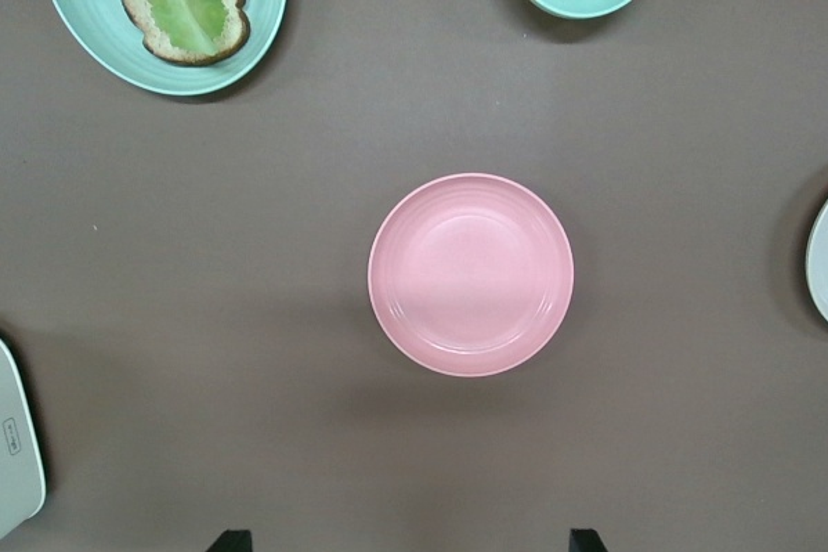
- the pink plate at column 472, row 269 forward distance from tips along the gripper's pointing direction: 38.4 cm
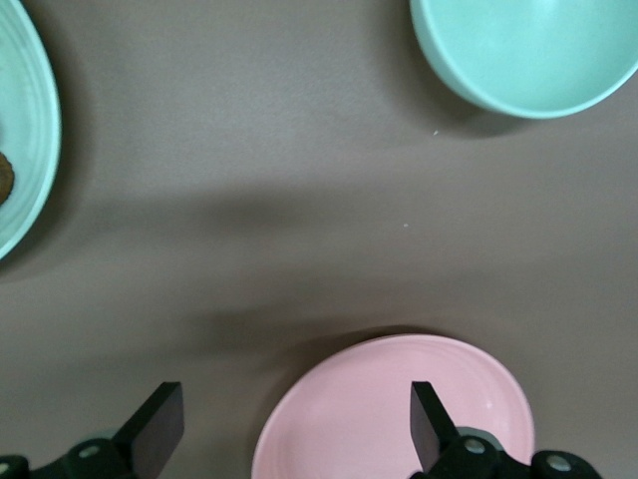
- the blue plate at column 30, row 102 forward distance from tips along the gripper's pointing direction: 4.4 cm
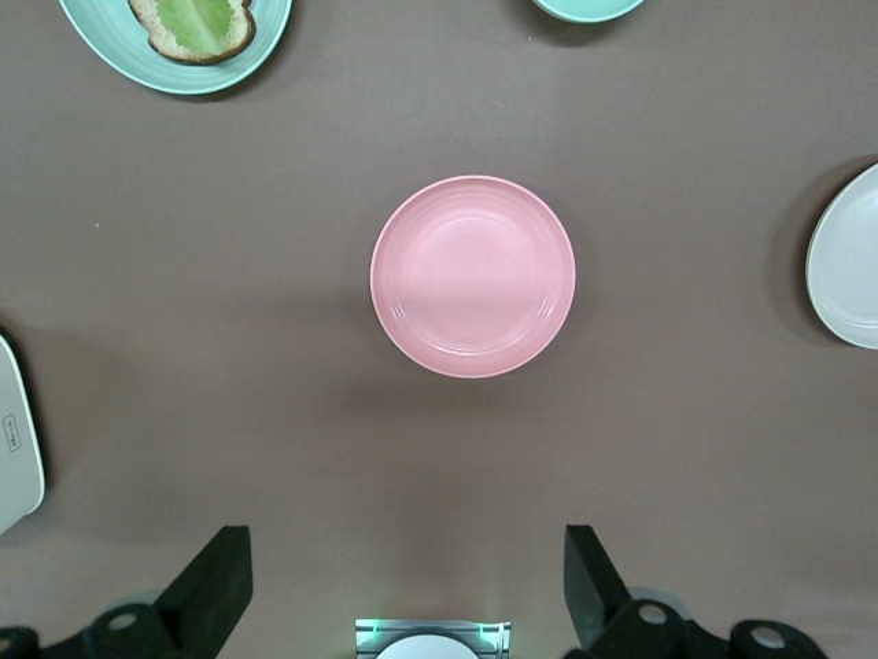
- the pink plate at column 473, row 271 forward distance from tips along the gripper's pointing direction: 38.0 cm
